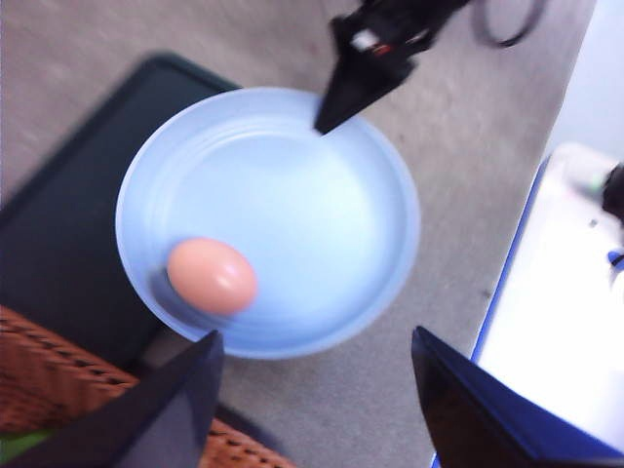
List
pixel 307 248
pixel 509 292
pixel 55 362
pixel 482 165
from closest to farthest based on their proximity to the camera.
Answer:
pixel 55 362
pixel 307 248
pixel 509 292
pixel 482 165

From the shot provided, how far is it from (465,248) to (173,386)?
13.37 inches

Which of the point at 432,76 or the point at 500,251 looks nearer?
the point at 500,251

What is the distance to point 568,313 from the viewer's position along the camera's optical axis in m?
0.373

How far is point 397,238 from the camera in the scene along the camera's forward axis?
0.318 meters

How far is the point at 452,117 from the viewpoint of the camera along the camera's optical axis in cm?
45.6

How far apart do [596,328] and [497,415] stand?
35.2 cm

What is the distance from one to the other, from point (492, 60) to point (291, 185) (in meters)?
0.309

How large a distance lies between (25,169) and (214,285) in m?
0.233

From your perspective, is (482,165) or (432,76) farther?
(432,76)

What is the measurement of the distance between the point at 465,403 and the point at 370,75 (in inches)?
10.08

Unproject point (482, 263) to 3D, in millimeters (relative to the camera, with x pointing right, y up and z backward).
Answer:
(137, -27, -387)

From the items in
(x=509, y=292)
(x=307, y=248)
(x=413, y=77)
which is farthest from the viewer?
(x=413, y=77)

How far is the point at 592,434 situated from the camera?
0.337m

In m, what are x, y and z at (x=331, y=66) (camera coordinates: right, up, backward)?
(0.007, 0.176, -0.469)

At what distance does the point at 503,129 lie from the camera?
17.95 inches

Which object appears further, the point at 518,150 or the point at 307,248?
the point at 518,150

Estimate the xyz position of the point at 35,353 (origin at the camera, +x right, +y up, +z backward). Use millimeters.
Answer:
(-170, -71, -262)

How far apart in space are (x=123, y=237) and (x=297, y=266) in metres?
0.115

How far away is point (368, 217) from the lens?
33.2 centimetres

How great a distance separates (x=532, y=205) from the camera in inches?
16.54

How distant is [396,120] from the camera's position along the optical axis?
447 millimetres

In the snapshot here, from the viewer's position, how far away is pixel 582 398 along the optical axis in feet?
1.137
